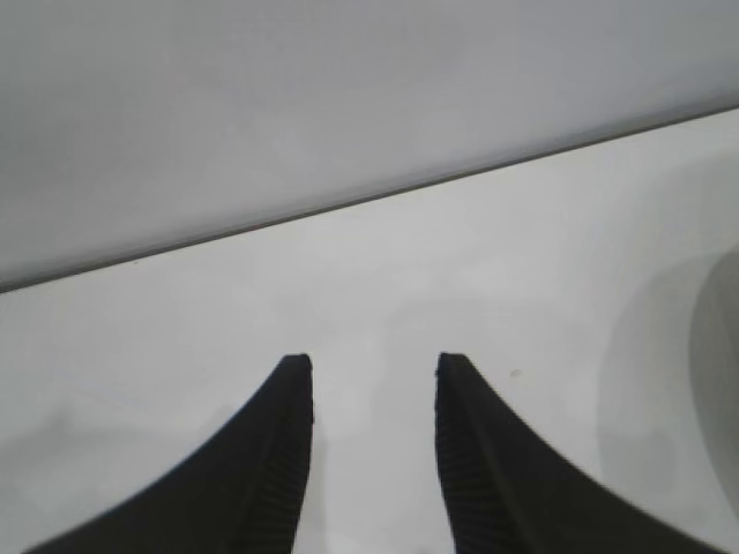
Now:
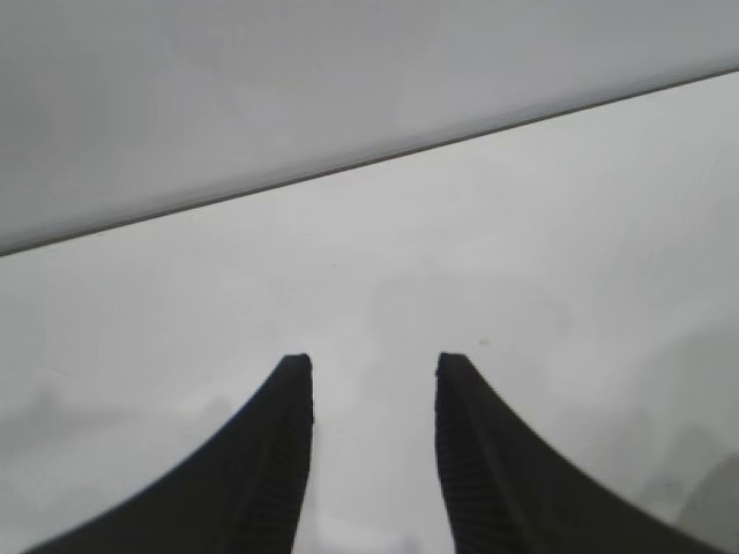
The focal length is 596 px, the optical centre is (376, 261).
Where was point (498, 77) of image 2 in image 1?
[519, 109]
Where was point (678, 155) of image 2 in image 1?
[704, 187]
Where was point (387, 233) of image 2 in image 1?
[406, 265]
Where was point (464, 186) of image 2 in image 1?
[485, 218]
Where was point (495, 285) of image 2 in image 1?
[517, 319]
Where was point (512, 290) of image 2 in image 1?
[534, 324]
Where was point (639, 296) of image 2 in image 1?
[666, 331]
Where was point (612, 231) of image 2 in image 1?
[637, 264]
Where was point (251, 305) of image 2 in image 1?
[268, 338]
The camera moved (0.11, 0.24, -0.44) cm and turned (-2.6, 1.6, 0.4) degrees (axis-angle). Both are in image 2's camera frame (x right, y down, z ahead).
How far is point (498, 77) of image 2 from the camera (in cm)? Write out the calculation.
Same point in image 1: (519, 109)
Lens distortion: small
Corrected for the turn = (519, 109) rotated by (2.6, -1.6, -0.4) degrees = (502, 80)
Disparity in x = 502 - 498 = 4 px, too small to triangulate
Depth ≈ 31.5 cm
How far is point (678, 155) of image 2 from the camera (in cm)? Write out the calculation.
Same point in image 1: (704, 187)
Lens distortion: small
Corrected for the turn = (704, 187) rotated by (2.6, -1.6, -0.4) degrees = (684, 158)
Disparity in x = 684 - 678 = 6 px, too small to triangulate
Depth ≈ 37.4 cm
